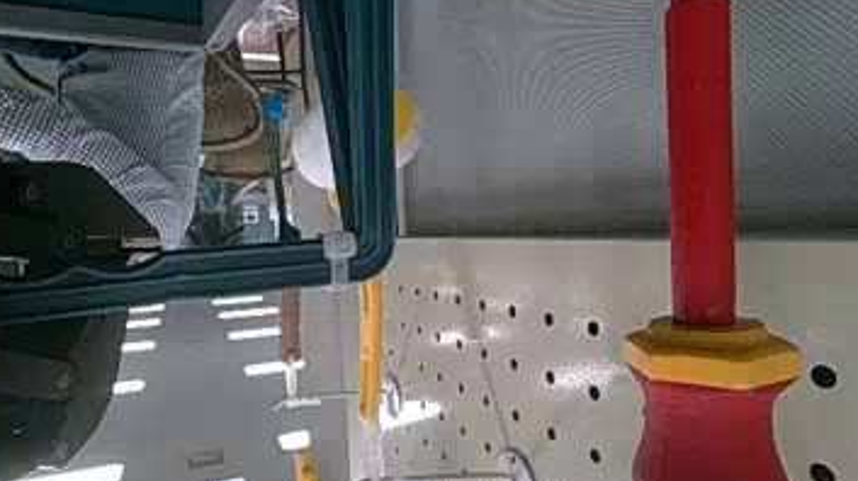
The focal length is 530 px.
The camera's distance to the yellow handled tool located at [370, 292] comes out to 248 millimeters.
